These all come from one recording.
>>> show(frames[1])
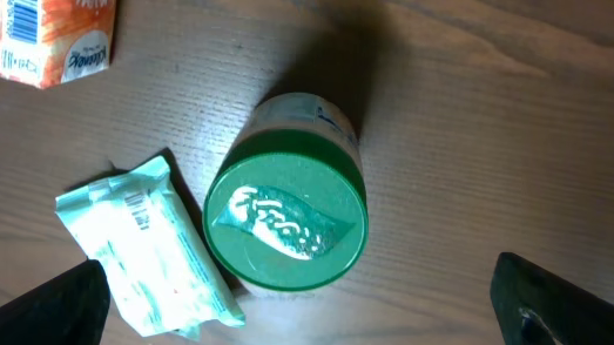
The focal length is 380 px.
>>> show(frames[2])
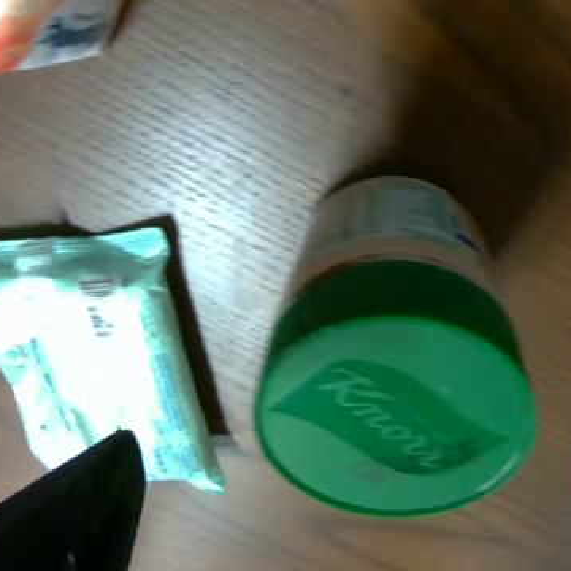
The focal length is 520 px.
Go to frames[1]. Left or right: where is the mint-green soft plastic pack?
Left
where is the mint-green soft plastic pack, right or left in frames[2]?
Left
